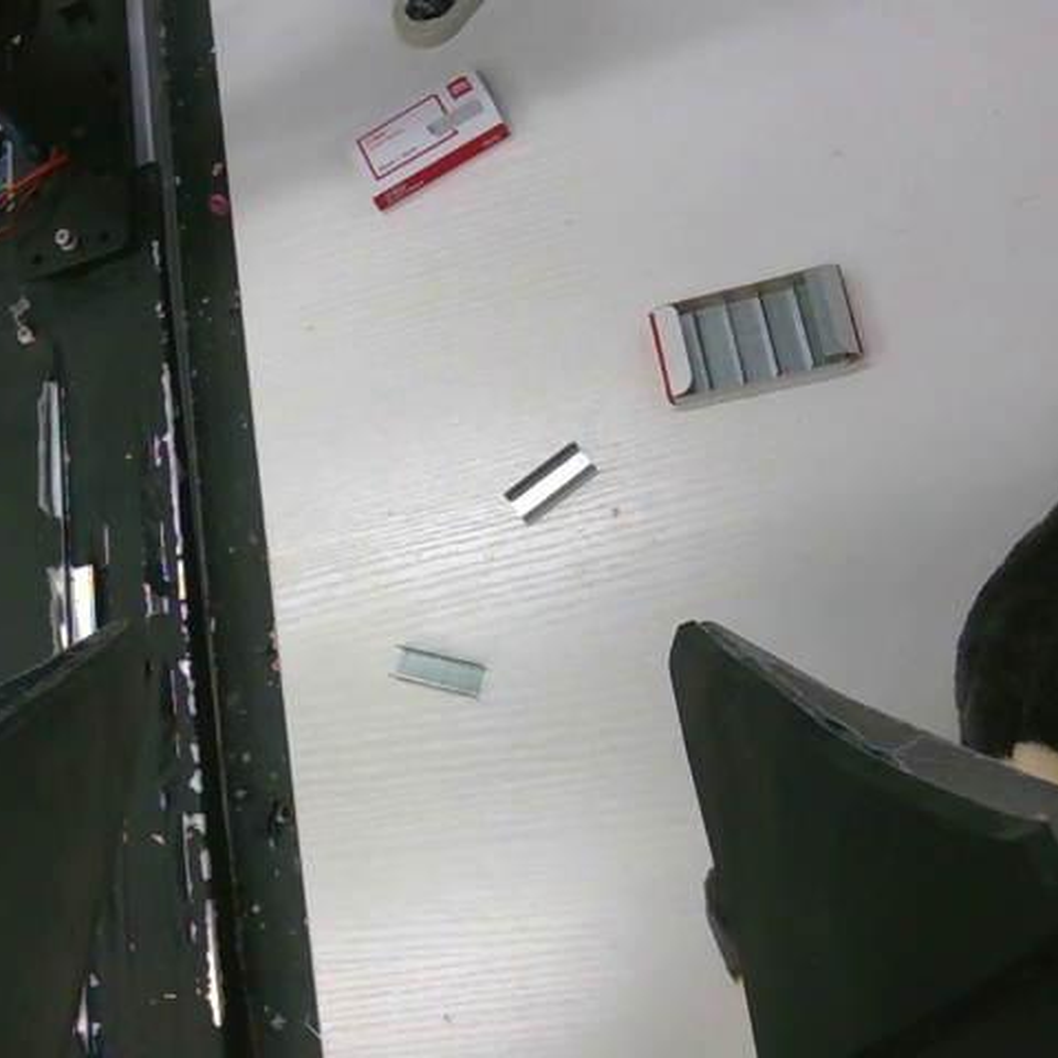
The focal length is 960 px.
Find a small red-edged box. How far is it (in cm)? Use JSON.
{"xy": [446, 126], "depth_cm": 42.9}
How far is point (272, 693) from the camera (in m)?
0.411
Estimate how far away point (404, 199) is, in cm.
44.1
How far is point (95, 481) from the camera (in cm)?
45.5
